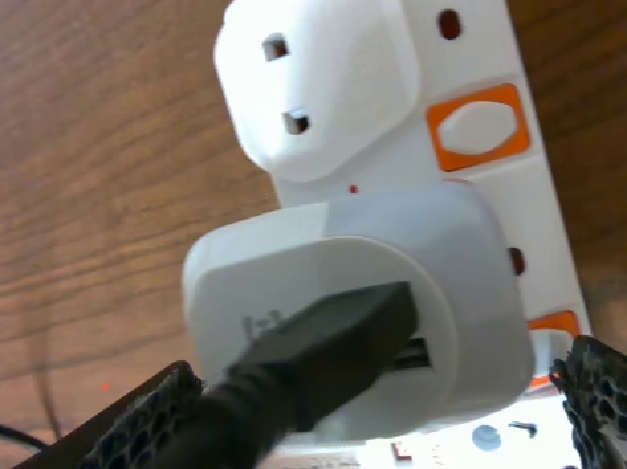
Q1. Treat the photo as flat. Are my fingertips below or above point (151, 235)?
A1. below

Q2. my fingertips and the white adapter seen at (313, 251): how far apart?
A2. 3.8 cm

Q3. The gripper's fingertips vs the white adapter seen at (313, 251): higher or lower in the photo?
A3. lower

